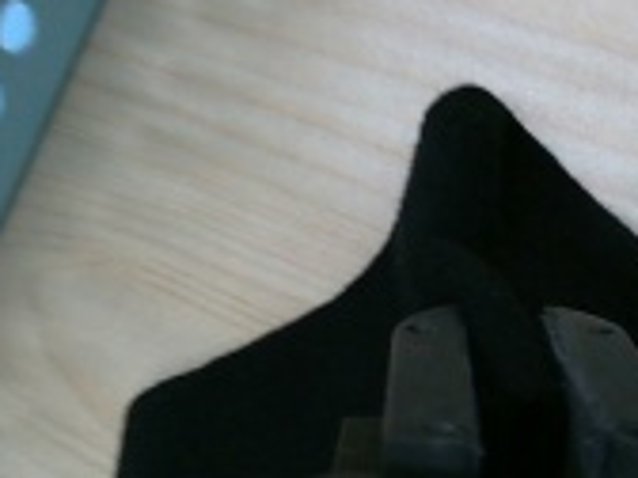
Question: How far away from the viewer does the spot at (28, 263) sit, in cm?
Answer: 17.6 centimetres

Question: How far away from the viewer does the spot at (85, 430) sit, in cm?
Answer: 16.6 centimetres

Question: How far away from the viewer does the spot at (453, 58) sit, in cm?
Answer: 16.6 centimetres

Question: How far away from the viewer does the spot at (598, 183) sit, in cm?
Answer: 15.4 centimetres

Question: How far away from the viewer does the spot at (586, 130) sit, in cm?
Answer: 15.7 centimetres

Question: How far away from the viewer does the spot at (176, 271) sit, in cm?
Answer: 16.9 centimetres

